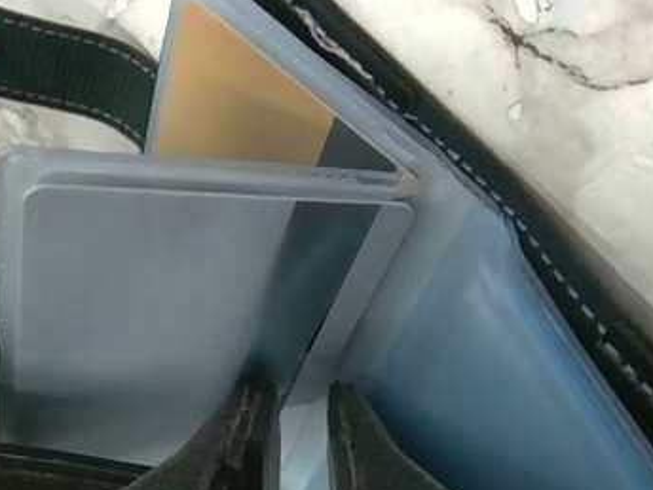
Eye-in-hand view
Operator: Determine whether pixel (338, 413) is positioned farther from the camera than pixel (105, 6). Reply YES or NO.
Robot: NO.
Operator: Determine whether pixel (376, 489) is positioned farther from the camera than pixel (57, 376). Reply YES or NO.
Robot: NO.
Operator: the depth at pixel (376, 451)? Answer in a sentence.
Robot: The distance from the camera to pixel (376, 451) is 4.1 in.
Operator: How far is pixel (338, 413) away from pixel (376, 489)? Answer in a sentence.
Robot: distance from pixel (338, 413) to pixel (376, 489) is roughly 1.3 in
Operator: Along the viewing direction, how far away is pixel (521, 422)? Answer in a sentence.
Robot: Along the camera's viewing axis, pixel (521, 422) is 4.3 in out.
